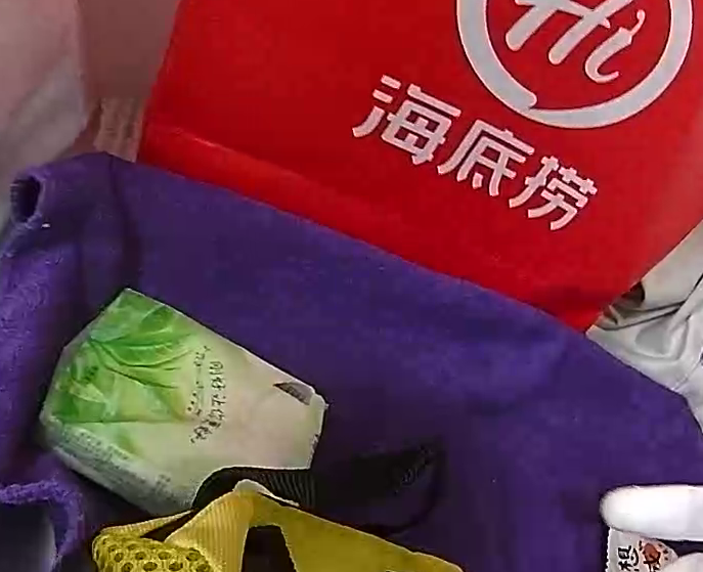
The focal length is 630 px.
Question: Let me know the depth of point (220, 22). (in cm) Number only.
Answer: 18.3

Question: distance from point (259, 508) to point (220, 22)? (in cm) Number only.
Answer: 14.4

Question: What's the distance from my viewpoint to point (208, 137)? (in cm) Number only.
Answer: 21.5

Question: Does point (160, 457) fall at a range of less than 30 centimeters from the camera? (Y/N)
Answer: Y

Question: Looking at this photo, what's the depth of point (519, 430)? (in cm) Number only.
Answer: 26.7

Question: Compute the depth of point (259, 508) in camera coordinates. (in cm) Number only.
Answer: 12.6

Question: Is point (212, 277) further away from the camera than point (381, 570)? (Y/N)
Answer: Y

